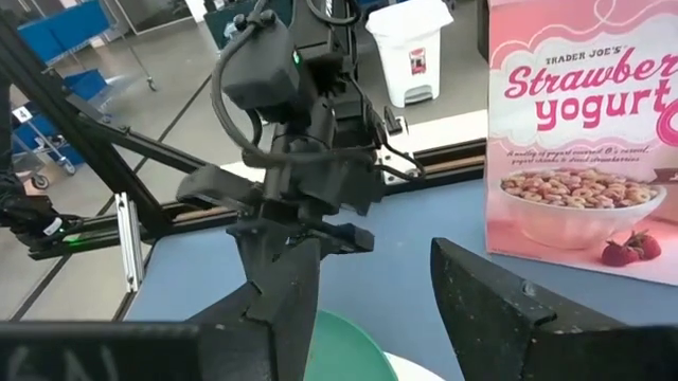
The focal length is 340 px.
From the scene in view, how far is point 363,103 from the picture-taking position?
437 mm

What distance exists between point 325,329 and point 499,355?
30.9 centimetres

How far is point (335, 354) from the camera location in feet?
1.124

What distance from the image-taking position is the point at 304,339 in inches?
3.27

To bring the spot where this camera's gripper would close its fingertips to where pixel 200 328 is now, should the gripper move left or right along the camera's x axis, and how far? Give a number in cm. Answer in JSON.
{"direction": "left", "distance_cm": 2.5}

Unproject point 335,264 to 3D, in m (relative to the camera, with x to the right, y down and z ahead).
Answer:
(-0.008, 0.097, 0.453)

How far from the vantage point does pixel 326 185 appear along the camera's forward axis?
272 mm

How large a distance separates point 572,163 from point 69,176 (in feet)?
12.253

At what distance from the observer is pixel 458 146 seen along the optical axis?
0.532 meters

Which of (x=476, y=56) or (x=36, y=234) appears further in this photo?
(x=476, y=56)

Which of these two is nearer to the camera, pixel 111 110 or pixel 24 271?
pixel 24 271

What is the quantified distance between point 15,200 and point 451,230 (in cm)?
70.2

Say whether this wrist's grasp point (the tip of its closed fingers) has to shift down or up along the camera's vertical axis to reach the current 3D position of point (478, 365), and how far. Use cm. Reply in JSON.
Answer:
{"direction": "down", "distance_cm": 2.1}

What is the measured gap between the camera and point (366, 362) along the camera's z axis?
0.331m

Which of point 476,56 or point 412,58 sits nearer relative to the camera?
point 412,58

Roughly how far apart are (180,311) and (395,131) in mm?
438

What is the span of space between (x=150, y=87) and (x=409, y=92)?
3308 mm

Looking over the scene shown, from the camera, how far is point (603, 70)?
23.3 cm

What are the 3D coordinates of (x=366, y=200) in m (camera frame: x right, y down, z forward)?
(0.021, 0.008, 0.286)

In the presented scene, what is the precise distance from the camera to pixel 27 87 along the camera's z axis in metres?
0.424

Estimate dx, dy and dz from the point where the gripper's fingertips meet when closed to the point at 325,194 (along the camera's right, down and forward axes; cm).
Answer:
(-2.3, -1.6, 16.1)

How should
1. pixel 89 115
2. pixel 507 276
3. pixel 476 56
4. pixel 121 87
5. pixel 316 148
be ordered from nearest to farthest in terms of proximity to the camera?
pixel 507 276 → pixel 316 148 → pixel 89 115 → pixel 476 56 → pixel 121 87

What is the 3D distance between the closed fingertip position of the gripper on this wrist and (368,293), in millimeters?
317

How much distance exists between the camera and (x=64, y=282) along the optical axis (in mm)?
1958

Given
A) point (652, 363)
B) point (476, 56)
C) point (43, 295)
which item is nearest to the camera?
point (652, 363)

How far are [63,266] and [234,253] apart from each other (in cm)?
221.1

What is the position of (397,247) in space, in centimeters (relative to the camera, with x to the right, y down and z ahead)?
(7.3, 7.3, 44.6)
